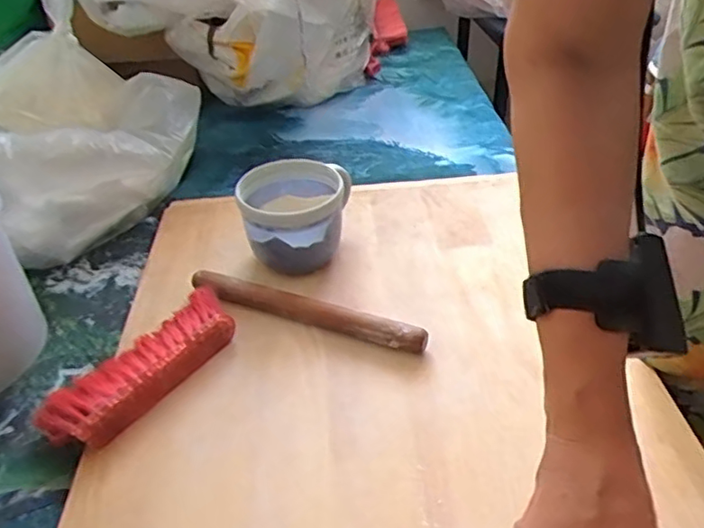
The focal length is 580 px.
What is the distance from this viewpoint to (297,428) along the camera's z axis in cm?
51.4

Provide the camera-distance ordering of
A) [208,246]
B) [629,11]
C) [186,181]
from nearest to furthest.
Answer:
[629,11]
[208,246]
[186,181]

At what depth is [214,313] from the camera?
0.583m

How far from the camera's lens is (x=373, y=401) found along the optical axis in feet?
1.730

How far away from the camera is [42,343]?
63.8 centimetres

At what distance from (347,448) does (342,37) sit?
80.5cm

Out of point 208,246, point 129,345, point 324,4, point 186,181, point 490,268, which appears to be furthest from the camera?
point 324,4

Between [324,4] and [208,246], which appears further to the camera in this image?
[324,4]

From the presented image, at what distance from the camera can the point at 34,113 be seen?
2.431 ft

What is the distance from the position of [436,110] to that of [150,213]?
53.0 centimetres

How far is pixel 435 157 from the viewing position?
35.56 inches

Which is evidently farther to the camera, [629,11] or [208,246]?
[208,246]

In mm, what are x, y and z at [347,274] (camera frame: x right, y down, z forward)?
(-5, 12, 676)

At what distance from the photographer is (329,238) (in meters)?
0.656

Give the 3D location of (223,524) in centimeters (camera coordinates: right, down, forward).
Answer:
(-9.9, 20.0, 44.7)

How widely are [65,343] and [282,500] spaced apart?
31.2cm

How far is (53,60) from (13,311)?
0.358 meters

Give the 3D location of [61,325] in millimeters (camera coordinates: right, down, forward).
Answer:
(-318, 68, 640)

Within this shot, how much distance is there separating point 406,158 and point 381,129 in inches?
4.47

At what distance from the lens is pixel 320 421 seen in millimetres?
517

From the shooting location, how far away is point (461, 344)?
1.887 feet

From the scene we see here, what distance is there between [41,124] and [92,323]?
0.936 ft

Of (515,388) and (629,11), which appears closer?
(629,11)
